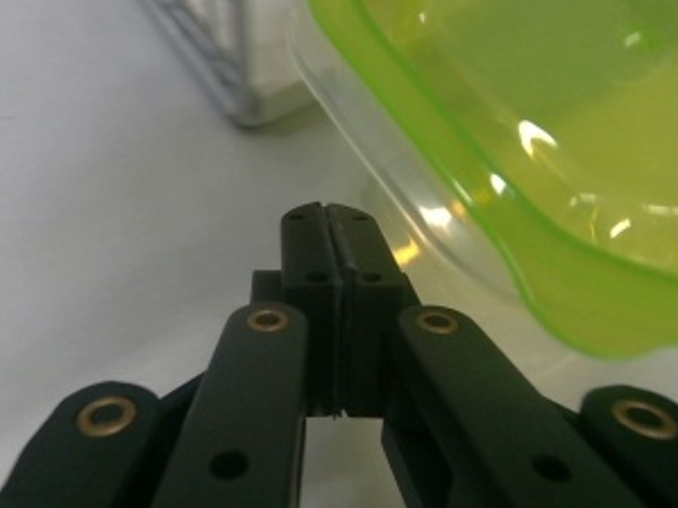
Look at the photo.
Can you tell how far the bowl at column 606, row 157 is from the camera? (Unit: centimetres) Estimated at 14.6 cm.
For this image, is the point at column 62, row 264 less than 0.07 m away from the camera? no
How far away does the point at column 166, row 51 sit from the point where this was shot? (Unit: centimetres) 14.9 cm from the camera.
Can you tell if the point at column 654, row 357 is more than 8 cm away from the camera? yes
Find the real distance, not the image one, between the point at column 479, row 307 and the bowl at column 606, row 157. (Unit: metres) Estimated: 0.067 m.
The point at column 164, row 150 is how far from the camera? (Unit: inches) 5.2 in or so.
